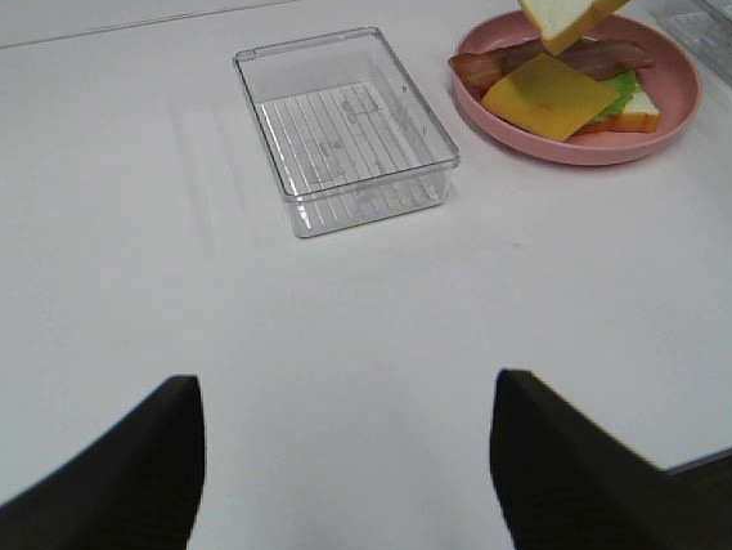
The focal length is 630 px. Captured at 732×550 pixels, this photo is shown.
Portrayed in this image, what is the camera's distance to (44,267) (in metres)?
0.452

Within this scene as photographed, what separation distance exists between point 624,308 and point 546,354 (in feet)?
0.229

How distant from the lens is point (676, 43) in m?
0.636

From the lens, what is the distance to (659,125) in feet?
1.786

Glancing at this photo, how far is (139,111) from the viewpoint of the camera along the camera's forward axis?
0.564 meters

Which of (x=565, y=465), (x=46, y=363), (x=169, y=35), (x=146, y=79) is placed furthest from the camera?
(x=169, y=35)

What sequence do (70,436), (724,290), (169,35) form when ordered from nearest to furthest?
1. (70,436)
2. (724,290)
3. (169,35)

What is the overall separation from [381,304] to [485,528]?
154 millimetres

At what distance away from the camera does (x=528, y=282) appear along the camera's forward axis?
1.479 feet

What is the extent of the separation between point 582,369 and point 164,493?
0.355m

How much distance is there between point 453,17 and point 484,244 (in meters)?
0.315

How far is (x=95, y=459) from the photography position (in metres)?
0.086

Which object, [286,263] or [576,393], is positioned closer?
[576,393]

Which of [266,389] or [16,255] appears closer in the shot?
[266,389]

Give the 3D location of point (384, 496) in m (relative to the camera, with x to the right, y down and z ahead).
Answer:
(0.010, 0.122, 0.357)

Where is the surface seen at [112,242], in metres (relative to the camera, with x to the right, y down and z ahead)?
(-0.188, -0.024, 0.467)

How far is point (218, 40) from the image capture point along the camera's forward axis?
0.635 metres

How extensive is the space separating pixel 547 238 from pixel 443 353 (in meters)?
0.131

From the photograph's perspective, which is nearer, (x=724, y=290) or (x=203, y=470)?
(x=203, y=470)

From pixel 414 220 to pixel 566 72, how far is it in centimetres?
19.4

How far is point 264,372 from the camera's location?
0.403 m

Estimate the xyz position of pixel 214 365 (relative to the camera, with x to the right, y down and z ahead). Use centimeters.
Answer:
(-9.7, 5.8, 40.6)

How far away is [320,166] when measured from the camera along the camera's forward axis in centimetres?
52.2
